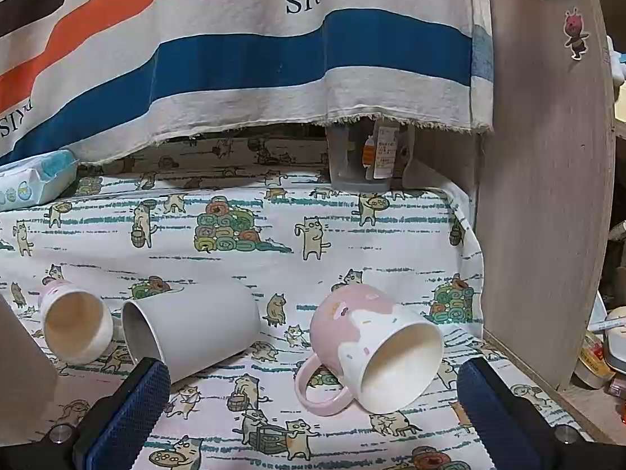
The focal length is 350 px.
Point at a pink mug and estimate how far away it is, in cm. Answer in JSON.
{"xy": [372, 353], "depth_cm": 22.4}
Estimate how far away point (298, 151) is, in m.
0.519
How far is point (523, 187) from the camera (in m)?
0.307
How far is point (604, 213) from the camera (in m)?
0.205
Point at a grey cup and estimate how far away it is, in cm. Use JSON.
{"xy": [197, 330], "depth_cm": 26.4}
